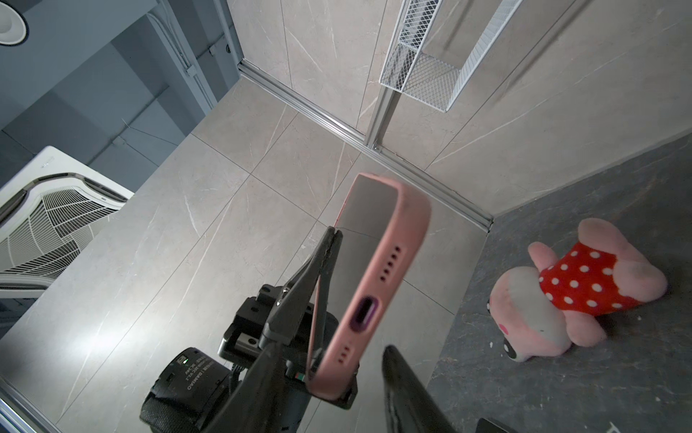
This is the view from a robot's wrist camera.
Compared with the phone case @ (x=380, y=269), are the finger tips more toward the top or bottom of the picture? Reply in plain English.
The finger tips are closer to the bottom edge than the phone case @ (x=380, y=269).

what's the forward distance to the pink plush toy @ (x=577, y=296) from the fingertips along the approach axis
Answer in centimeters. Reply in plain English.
The axial distance from the jaws to the pink plush toy @ (x=577, y=296) is 15.9 cm.

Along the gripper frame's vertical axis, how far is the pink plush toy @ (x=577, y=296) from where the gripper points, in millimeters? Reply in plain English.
In the tool frame, the vertical correction needed to align with the pink plush toy @ (x=577, y=296) is 121 mm down.

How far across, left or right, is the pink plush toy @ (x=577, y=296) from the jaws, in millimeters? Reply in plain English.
The left/right gap between the gripper fingers and the pink plush toy @ (x=577, y=296) measures 290 mm to the right.

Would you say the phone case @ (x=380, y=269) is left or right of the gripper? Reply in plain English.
The phone case @ (x=380, y=269) lies to the gripper's right.

